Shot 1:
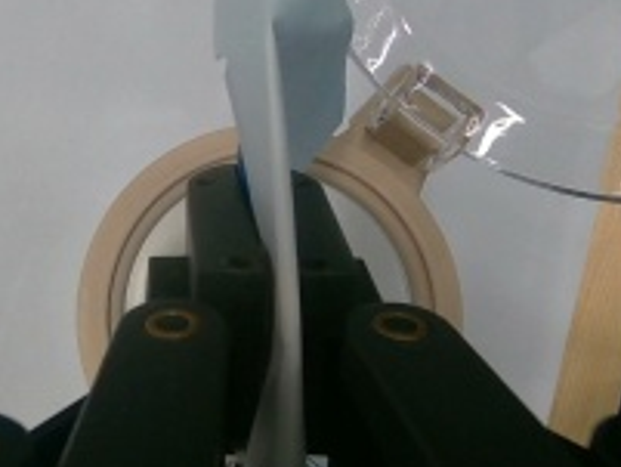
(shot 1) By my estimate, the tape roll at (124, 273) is 13.4 centimetres from the camera.
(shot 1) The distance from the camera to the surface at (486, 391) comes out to 7.1 centimetres.
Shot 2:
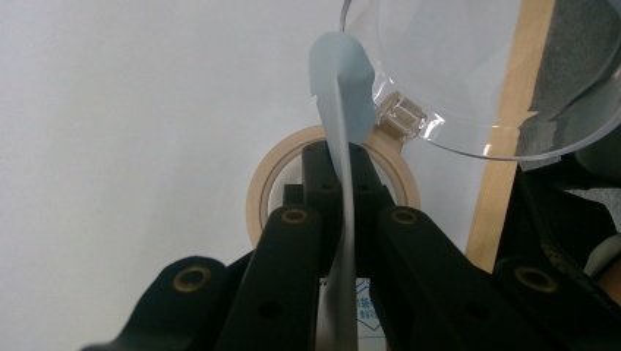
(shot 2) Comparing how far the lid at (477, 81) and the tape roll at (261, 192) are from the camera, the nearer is the tape roll.
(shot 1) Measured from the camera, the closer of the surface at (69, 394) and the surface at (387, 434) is the surface at (387, 434).
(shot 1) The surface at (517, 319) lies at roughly 25.1 centimetres from the camera.
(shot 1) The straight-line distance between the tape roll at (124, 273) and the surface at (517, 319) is 16.2 centimetres.
